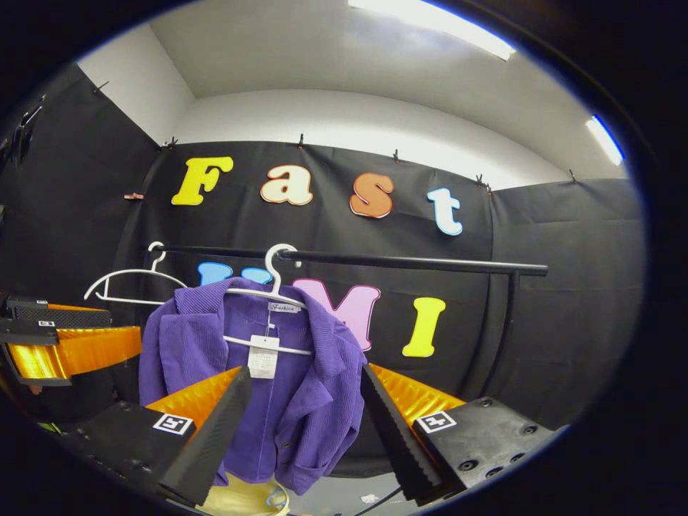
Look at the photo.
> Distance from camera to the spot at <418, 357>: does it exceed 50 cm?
yes
